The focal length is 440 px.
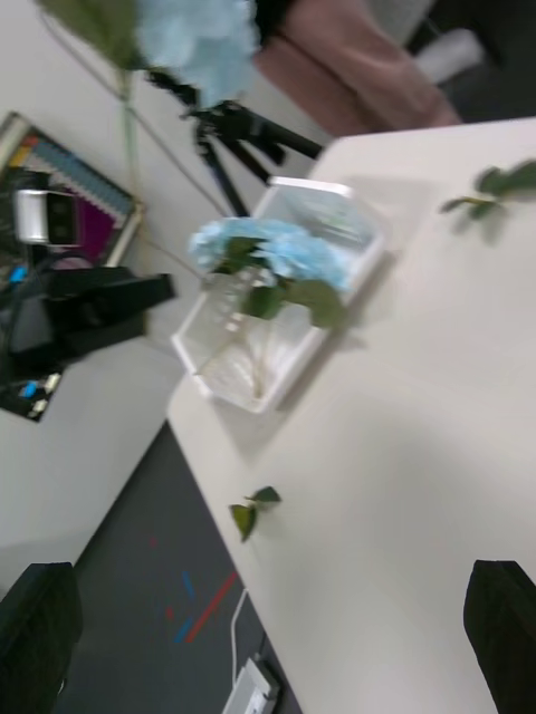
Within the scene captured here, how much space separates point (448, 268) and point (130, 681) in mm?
2270

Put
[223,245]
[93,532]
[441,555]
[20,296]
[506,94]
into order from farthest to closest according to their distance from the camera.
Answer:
[93,532], [506,94], [223,245], [441,555], [20,296]

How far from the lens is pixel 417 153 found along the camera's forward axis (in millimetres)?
713

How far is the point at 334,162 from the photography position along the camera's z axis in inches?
36.11

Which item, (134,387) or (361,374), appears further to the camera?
(134,387)

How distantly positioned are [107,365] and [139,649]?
1380 mm

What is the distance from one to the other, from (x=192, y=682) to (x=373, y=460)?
1.643 metres

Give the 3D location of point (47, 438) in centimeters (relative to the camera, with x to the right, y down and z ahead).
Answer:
(-115.3, 43.3, 234.5)

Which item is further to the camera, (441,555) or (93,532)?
(93,532)

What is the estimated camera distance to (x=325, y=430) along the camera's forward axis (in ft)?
2.006

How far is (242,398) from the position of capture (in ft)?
2.351

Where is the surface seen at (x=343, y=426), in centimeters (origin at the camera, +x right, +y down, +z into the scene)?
(10.9, 9.2, 58.9)

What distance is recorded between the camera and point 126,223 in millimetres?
1961

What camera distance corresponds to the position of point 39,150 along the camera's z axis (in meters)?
1.736

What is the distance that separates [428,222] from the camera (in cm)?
62.8

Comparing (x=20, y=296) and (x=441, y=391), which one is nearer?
(x=20, y=296)

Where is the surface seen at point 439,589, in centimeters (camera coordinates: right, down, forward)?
(16.7, 21.8, 40.9)

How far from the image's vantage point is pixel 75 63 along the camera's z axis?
6.048 ft

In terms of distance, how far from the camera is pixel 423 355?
21.15 inches

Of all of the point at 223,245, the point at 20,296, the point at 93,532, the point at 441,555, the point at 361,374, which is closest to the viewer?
the point at 20,296

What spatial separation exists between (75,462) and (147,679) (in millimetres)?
1158

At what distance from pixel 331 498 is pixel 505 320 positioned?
11.47 inches

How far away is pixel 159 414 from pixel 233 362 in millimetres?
1895
